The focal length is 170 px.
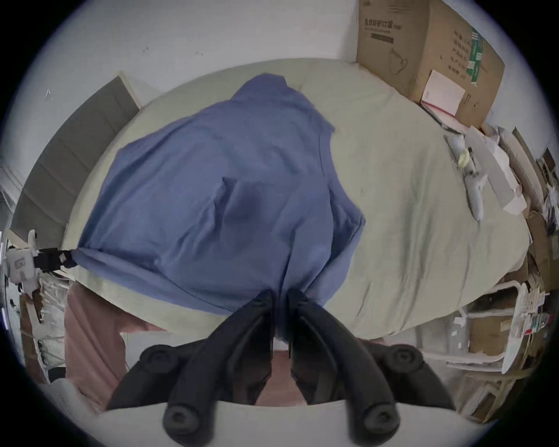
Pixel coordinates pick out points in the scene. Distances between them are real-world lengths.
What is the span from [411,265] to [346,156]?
0.181m

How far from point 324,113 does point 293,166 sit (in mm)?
182

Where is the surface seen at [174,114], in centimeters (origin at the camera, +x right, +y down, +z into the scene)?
(-35.7, -37.3, 40.9)

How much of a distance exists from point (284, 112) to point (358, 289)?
0.332 metres

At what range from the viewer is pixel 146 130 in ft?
1.360

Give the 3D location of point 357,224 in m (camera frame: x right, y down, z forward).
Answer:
(0.091, 0.000, 0.181)

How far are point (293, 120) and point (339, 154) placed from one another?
0.116 m

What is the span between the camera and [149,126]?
0.423m

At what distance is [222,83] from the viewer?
1.573 ft

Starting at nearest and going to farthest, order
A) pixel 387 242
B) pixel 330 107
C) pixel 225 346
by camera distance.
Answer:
1. pixel 225 346
2. pixel 387 242
3. pixel 330 107

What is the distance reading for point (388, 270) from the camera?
15.7 centimetres

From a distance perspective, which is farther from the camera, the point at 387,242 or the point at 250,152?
the point at 250,152

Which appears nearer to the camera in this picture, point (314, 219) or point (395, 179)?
point (314, 219)

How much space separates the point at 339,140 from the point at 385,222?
0.157m

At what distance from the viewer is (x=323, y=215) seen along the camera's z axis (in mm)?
182

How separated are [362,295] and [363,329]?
0.123 ft

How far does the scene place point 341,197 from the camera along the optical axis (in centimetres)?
19.9

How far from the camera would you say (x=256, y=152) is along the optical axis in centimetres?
24.4

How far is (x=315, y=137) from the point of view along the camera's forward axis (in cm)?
25.1

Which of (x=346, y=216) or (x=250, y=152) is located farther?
(x=250, y=152)

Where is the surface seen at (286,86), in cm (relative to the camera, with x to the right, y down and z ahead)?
(1.9, -35.0, 32.9)

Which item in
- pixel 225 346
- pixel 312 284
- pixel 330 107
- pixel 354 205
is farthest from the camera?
pixel 330 107

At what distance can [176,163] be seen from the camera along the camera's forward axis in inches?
9.87
